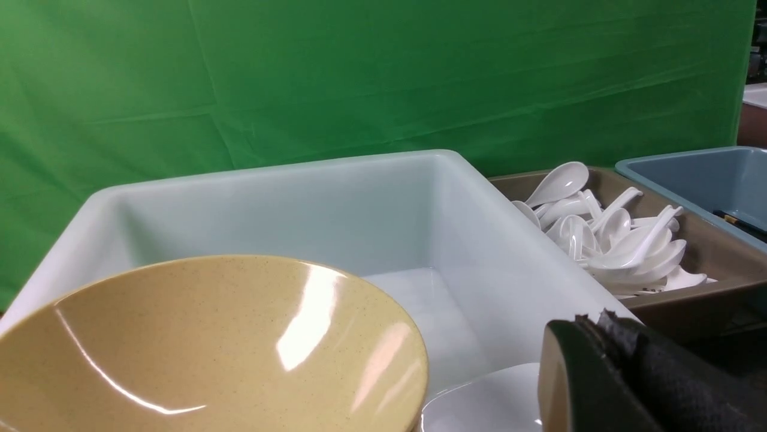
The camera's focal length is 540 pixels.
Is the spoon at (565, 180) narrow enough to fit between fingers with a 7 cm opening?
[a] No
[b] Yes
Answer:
[b] Yes
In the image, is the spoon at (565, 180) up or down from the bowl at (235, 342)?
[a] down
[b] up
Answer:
[b] up
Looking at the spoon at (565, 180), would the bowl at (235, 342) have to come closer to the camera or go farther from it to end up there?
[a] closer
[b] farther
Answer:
[b] farther
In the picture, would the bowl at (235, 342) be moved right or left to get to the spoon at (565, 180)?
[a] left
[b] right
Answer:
[b] right
